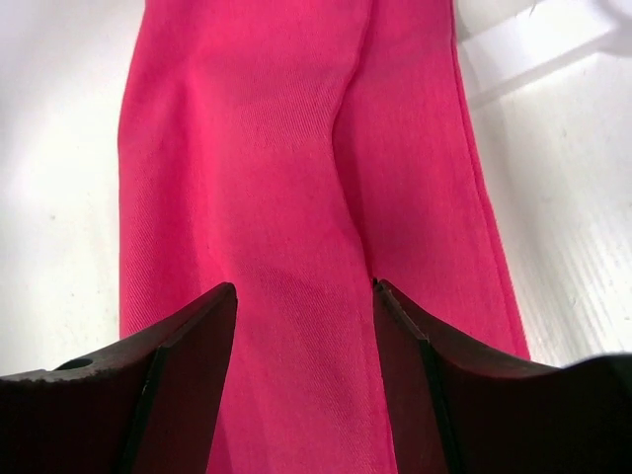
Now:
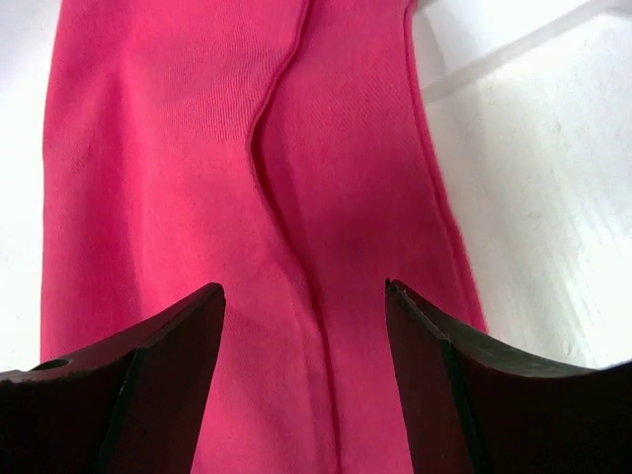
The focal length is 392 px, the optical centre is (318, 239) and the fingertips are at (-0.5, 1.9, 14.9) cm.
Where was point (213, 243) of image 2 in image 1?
[280, 220]
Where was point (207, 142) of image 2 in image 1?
[290, 135]
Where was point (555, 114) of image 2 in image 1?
[562, 123]
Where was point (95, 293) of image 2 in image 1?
[166, 266]
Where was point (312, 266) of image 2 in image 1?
[369, 237]
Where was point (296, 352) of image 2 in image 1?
[351, 310]
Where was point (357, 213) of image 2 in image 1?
[411, 194]
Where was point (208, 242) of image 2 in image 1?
[276, 220]
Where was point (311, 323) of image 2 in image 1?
[365, 285]
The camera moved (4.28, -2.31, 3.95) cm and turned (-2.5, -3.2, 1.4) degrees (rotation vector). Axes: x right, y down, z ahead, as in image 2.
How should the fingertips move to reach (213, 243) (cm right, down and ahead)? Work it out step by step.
In image 1: (280, 220)
Lens distortion: small
Without the rotation = (280, 220) rotated by (2.5, 3.2, -1.4) degrees = (301, 204)
Disparity in x = 301 - 213 = 88 px
Pixels from centre = 301 - 318 = -17 px
Depth = (focal length * move right - pixels from centre * move ahead) / disparity = (392 * 4.28 - (-17) * 3.95) / 88 = (1677.76 - (-67.15)) / 88 = 1744.91 / 88 = 19.8 cm
Right of the camera = (x - centre x) * depth / focal length = (213 - 318) * 19.8 / 392 = -5.3 cm
Down from the camera = (y - centre y) * depth / focal length = (243 - 239) * 19.8 / 392 = 0.2 cm
Offset = (right, down, depth) - fingertips = (-5.3, 0.2, 19.8) - (-0.5, 1.9, 14.9) = (-4.8, -1.7, 4.9) cm
Between the fingers? no
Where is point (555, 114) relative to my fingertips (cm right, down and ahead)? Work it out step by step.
In image 1: (562, 123)
Lens distortion: small
Without the rotation = (562, 123) rotated by (2.5, 3.2, -1.4) degrees = (594, 93)
Disparity in x = 594 - 555 = 39 px
Pixels from centre = 594 - 318 = 276 px
Depth = (focal length * move right - pixels from centre * move ahead) / disparity = (392 * 4.28 - 276 * 3.95) / 39 = (1677.76 - 1090.2) / 39 = 587.56 / 39 = 15.1 cm
Right of the camera ≈ 9.3 cm
Down from the camera ≈ -4.9 cm
Offset = (right, down, depth) - fingertips = (9.3, -4.9, 15.1) - (-0.5, 1.9, 14.9) = (9.8, -6.8, 0.2) cm
Between the fingers? no
